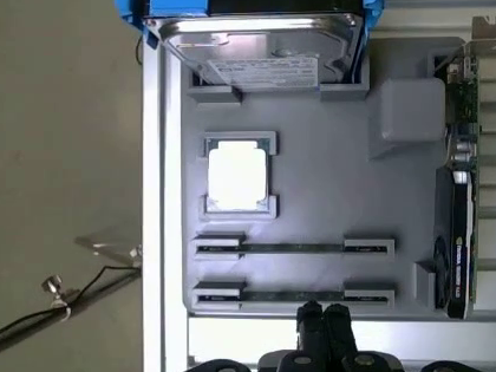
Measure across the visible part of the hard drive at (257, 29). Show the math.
Physical size ~ 11.1 cm
Endpoints: (142, 31), (373, 27)
Size in pixels = sqrt((373 - 142)**2 + (31 - 27)**2) = 231 px
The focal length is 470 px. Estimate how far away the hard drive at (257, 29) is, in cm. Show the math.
Distance = focal length * physical size / size in pixels = 470 * 11.1 / 231 = 22.6 cm
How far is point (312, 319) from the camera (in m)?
0.146
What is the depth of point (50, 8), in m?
1.277
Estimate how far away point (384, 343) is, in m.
0.355
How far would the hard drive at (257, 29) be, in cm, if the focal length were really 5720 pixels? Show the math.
Distance = focal length * physical size / size in pixels = 5720 * 11.1 / 231 = 274.9 cm
